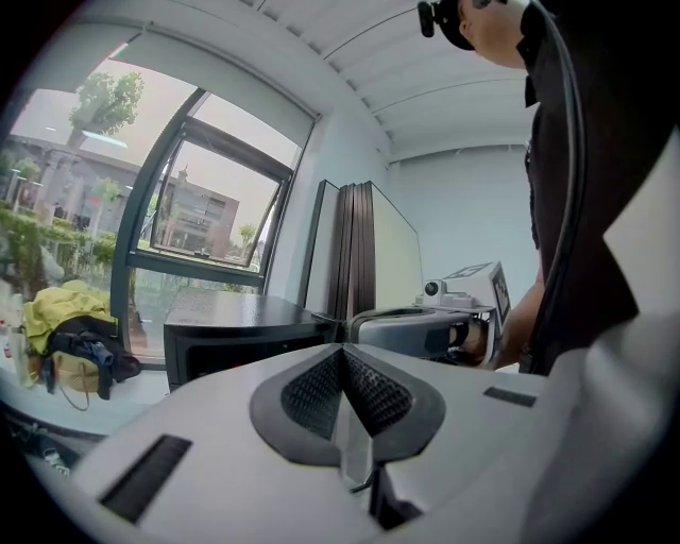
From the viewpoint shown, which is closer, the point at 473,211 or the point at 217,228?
the point at 217,228

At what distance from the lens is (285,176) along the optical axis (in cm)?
109.5

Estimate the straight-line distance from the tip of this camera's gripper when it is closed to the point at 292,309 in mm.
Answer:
428

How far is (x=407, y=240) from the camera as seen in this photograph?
120.8 centimetres

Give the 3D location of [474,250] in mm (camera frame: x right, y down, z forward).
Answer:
(1152, -170, 1143)

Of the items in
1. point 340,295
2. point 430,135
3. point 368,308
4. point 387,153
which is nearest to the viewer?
point 368,308

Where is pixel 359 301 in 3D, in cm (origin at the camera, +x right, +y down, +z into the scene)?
(9.4, 15.5, 77.8)

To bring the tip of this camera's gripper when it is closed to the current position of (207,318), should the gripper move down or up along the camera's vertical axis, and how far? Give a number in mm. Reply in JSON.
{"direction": "down", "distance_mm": 33}

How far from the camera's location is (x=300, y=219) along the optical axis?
37.00 inches

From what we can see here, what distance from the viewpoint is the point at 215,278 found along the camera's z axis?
840 mm

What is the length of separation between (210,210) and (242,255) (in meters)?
0.382

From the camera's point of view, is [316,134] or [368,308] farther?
[316,134]

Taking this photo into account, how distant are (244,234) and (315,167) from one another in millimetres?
687

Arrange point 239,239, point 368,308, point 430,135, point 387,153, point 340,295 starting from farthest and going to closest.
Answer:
1. point 387,153
2. point 430,135
3. point 239,239
4. point 340,295
5. point 368,308

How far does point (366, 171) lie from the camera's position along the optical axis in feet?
4.574

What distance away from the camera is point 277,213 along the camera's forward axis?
108.9 cm

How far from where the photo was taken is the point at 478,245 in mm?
1122

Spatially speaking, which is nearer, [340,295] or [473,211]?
[340,295]

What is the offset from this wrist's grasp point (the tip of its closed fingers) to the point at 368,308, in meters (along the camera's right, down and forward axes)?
(0.122, 0.129, 0.626)

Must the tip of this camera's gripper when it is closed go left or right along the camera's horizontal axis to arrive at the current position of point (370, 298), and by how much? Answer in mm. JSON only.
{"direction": "right", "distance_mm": 132}

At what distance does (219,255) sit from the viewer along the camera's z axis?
0.942 m

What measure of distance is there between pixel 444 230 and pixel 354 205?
976mm

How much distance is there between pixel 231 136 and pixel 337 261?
110.9cm

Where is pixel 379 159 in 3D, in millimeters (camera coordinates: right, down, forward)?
(451, -1268, 1606)

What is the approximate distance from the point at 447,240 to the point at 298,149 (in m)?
1.527

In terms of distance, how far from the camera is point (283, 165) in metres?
1.071

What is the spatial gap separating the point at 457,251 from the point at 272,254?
4.984 feet
